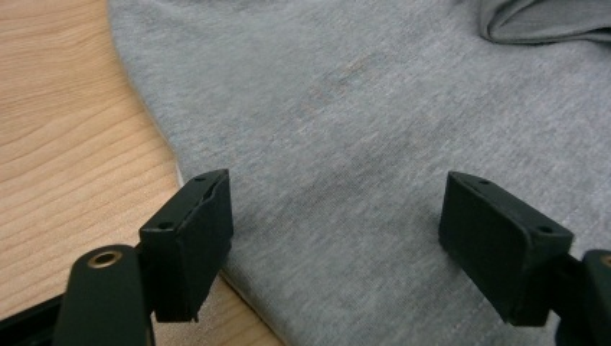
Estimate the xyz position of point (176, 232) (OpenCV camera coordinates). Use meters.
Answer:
(-0.026, 0.012, 0.063)

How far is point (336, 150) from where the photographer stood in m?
0.107

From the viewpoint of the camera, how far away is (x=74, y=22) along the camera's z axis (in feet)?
0.543

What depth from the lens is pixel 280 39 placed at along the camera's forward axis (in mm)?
153

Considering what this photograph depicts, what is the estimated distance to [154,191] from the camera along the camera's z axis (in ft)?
0.378

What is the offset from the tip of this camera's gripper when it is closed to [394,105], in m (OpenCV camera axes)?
(0.025, -0.034, 0.009)

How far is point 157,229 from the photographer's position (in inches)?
2.47

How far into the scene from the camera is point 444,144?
11.1cm

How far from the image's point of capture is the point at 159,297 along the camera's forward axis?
66mm

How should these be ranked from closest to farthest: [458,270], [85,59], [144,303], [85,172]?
1. [144,303]
2. [458,270]
3. [85,172]
4. [85,59]

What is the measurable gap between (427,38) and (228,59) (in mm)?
96

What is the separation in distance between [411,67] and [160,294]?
0.129m

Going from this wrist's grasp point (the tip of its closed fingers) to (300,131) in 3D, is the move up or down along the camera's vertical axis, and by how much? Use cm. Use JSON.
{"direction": "up", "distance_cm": 2.2}

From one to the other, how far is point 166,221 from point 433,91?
112 mm

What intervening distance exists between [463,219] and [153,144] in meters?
0.111

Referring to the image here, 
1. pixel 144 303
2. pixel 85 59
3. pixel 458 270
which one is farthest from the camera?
pixel 85 59

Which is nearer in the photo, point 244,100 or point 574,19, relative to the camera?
point 244,100

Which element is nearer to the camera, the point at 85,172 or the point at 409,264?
the point at 409,264

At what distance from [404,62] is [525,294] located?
107 millimetres

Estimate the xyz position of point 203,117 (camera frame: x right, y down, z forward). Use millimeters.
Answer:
(-38, -21, 118)

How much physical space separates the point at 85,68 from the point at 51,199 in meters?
0.070

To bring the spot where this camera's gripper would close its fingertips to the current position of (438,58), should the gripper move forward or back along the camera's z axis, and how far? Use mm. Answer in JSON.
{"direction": "forward", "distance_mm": 30}

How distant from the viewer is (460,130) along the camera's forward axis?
0.115m

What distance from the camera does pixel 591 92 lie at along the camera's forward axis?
128 mm

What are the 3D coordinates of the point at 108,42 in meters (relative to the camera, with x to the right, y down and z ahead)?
(-0.100, -0.066, 0.158)

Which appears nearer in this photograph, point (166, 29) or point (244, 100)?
point (244, 100)

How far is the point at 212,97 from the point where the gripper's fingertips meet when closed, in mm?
62
